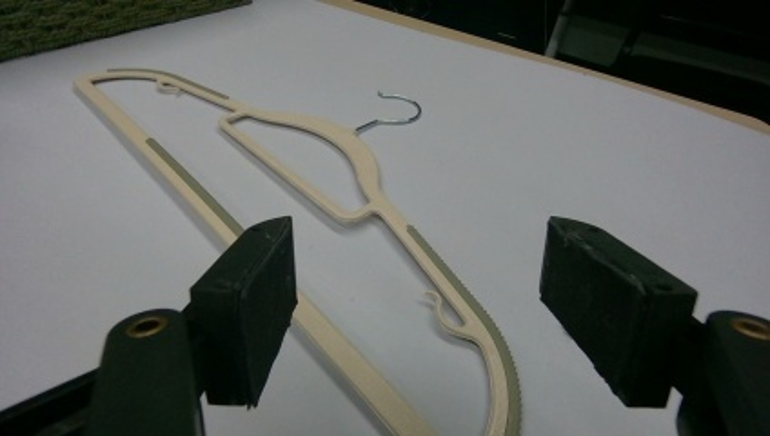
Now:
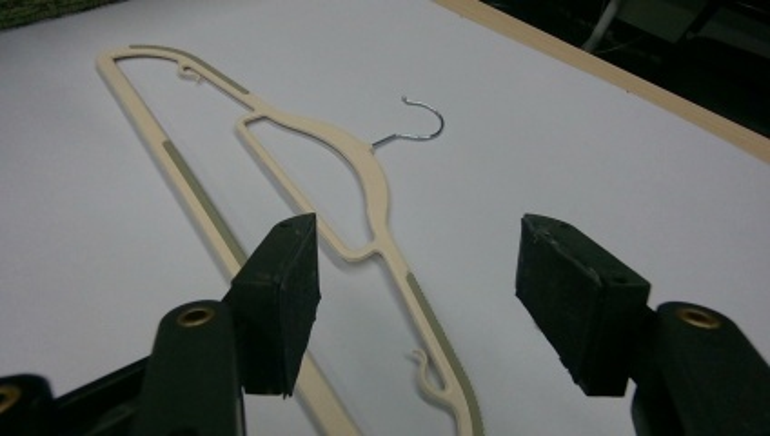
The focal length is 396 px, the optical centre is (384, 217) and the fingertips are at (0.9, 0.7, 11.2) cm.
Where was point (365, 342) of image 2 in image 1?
[374, 291]
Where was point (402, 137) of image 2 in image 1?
[383, 122]
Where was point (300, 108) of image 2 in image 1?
[281, 107]
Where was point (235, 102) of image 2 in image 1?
[215, 107]
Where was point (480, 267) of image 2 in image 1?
[479, 219]
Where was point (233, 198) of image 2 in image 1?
[222, 184]
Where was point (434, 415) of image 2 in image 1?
[457, 349]
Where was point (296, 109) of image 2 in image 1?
[277, 108]
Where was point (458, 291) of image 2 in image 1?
[461, 239]
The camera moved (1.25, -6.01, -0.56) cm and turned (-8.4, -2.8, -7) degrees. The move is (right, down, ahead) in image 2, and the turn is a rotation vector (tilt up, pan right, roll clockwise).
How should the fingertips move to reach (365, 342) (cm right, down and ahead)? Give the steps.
Same point in image 1: (374, 291)
Lens distortion: small
Corrected for the turn = (374, 291) rotated by (8.4, 2.8, 7) degrees = (388, 232)
Parallax in y = 232 - 342 = -110 px
Pixels from centre = 232 - 217 = 15 px
Depth = (focal length * move down - pixels from centre * move ahead) / parallax = (396 * (-6.01) - 15 * (-0.56)) / (-110) = (-2379.96 - (-8.4)) / (-110) = -2371.56 / (-110) = 21.6 cm
Right of the camera = (x - centre x) * depth / focal length = (365 - 384) * 21.6 / 396 = -1.0 cm
Down from the camera = (y - centre y) * depth / focal length = (342 - 217) * 21.6 / 396 = 6.8 cm
Offset = (right, down, depth) - fingertips = (-1.0, 6.8, 21.6) - (0.9, 0.7, 11.2) = (-1.9, 6.1, 10.4) cm
Between the fingers? no
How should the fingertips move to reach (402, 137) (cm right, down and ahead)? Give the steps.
Same point in image 1: (383, 122)
Lens distortion: small
Corrected for the turn = (383, 122) rotated by (8.4, 2.8, 7) degrees = (419, 60)
Parallax in y = 60 - 137 = -77 px
Pixels from centre = 60 - 217 = -157 px
Depth = (focal length * move down - pixels from centre * move ahead) / parallax = (396 * (-6.01) - (-157) * (-0.56)) / (-77) = (-2379.96 - 87.92) / (-77) = -2467.88 / (-77) = 32.1 cm
Right of the camera = (x - centre x) * depth / focal length = (402 - 384) * 32.1 / 396 = 1.5 cm
Down from the camera = (y - centre y) * depth / focal length = (137 - 217) * 32.1 / 396 = -6.5 cm
Offset = (right, down, depth) - fingertips = (1.5, -6.5, 32.1) - (0.9, 0.7, 11.2) = (0.6, -7.2, 20.9) cm
Between the fingers? no
